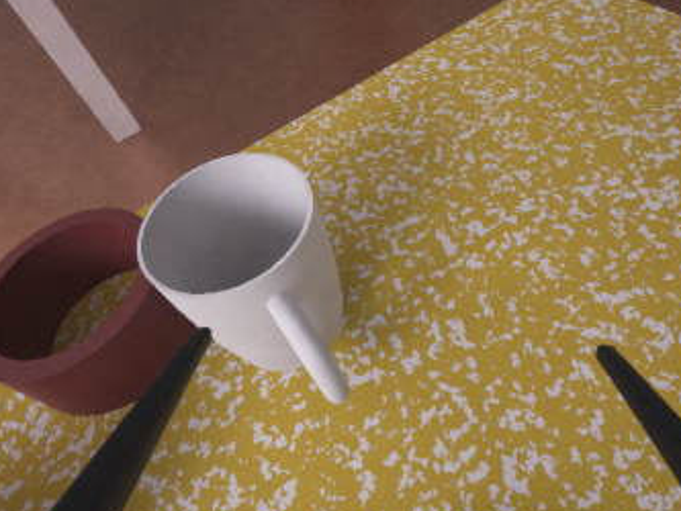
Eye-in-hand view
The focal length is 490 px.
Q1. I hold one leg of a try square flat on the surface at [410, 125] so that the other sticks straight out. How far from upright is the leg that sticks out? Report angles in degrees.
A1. 0°

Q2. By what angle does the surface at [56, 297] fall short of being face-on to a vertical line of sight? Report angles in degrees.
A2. 90°

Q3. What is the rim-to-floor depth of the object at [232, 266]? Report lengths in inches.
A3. 3 inches

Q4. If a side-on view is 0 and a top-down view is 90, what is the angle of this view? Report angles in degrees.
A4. 54°

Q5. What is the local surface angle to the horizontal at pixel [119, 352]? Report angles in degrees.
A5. 90°

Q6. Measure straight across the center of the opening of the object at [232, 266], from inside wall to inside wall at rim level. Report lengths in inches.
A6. 3 inches

